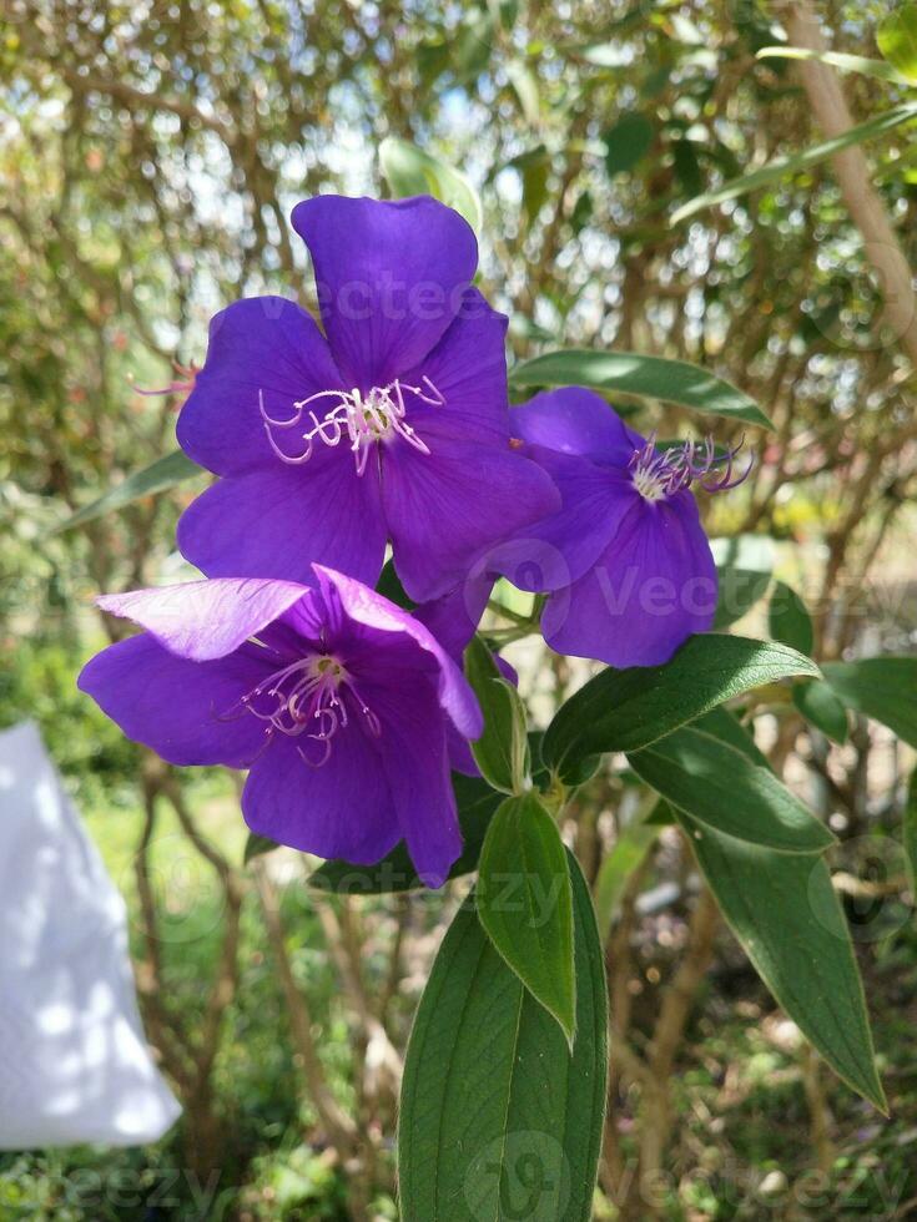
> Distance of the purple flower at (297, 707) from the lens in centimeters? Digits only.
34
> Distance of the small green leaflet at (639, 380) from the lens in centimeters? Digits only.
39
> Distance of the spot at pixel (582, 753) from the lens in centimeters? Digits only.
36
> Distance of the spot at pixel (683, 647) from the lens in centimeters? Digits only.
35
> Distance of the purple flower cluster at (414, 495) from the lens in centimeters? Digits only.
33
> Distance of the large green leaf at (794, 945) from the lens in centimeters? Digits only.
40
